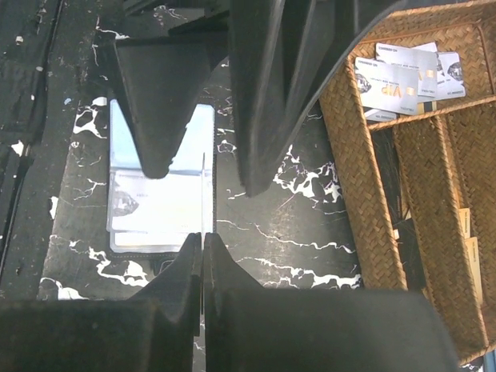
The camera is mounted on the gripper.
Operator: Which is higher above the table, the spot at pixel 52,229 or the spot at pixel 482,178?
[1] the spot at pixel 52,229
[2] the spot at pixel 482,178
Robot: 2
